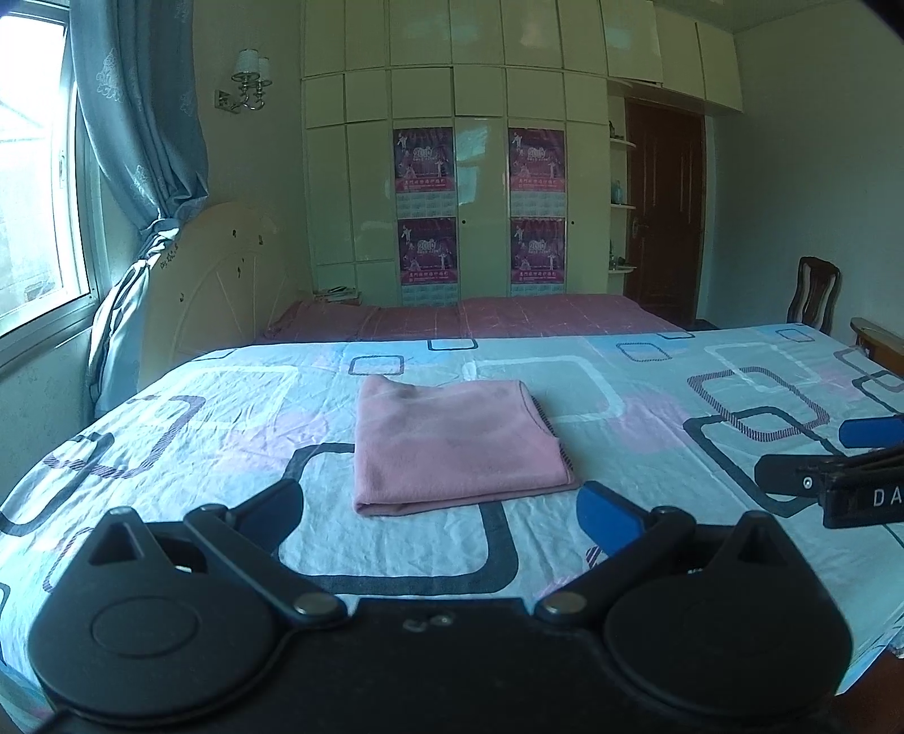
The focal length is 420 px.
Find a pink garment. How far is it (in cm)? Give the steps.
Pixel: (456, 444)
Edges: (355, 445), (559, 445)
Apparent size = 559 − 355 = 204 px
True size ≈ 24.2 cm
Distance = focal length × true size ÷ apparent size = 420 × 24.2 ÷ 204 = 49.8 cm
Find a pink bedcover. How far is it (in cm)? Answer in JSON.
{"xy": [305, 322], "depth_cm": 197.9}
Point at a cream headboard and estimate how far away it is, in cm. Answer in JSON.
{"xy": [218, 289], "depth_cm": 136.5}
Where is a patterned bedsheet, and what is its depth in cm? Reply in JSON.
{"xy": [670, 416], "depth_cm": 59.3}
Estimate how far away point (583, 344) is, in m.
0.887
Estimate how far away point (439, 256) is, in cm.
274.5
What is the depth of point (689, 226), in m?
3.120
